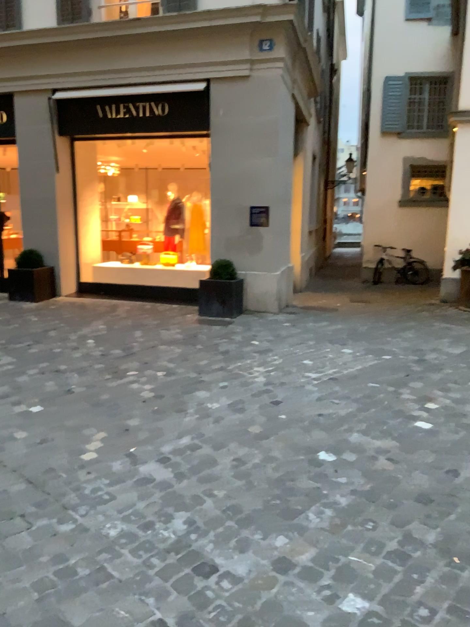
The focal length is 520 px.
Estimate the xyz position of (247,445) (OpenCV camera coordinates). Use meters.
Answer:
(0.08, 0.81, 3.05)

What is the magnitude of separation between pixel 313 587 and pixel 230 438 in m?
1.31

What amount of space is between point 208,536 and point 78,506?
652 mm

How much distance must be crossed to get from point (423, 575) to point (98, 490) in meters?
1.51

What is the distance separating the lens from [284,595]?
1.87m

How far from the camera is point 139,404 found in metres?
3.71

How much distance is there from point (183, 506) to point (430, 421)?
1.82 metres

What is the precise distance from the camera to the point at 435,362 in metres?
4.86

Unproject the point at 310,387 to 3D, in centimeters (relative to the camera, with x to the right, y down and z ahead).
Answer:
(60, 63, 409)

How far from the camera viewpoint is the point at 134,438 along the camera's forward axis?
314 centimetres

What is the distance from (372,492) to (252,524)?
647 mm

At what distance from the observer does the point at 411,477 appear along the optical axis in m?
2.68

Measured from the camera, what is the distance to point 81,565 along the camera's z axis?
2.01m

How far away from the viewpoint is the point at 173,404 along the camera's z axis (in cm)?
371

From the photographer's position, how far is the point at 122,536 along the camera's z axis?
2.19 metres

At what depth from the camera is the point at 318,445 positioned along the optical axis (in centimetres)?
305

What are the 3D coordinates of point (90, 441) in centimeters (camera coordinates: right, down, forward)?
(-85, 80, 311)
